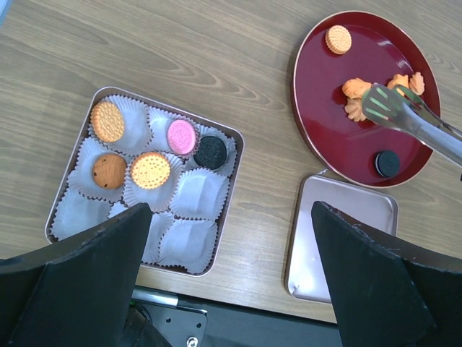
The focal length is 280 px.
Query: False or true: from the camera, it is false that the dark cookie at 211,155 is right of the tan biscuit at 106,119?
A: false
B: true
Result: A
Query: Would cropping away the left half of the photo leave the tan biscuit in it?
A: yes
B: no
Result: B
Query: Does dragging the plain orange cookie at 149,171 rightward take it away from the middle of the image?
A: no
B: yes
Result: A
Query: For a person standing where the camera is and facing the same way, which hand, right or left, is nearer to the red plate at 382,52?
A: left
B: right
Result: B
